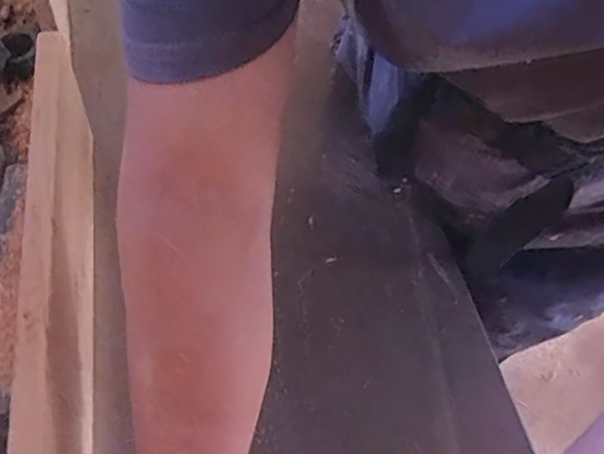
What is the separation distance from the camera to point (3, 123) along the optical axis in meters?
0.517

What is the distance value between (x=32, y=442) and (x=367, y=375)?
26.6 centimetres

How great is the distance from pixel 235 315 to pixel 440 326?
0.237 metres

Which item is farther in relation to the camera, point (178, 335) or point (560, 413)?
point (560, 413)

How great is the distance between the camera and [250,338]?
293mm

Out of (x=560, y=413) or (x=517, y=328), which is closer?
(x=517, y=328)

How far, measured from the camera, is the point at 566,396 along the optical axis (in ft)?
4.277

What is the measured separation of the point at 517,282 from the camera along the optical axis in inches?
21.80

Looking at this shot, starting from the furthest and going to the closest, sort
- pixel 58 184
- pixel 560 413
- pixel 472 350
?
pixel 560 413 → pixel 472 350 → pixel 58 184

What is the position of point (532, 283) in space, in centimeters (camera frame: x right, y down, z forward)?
(21.4, 6.0, 55.1)

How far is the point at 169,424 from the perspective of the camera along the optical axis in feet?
0.865

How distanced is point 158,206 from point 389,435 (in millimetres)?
263

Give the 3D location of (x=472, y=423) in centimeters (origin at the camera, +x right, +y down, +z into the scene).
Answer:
(13.1, 15.6, 42.5)

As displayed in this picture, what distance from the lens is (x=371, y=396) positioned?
0.423m

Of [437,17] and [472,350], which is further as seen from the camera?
[472,350]

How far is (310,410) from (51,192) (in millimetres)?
252

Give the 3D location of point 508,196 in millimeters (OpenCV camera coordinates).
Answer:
(154, -18, 454)

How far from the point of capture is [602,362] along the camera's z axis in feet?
4.372

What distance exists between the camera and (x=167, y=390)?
26.6 cm

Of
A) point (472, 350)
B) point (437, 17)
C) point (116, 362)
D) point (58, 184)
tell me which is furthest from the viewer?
point (472, 350)

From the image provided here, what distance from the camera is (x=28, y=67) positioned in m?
0.540

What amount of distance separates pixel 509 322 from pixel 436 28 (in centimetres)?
42.8

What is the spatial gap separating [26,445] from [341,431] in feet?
0.773
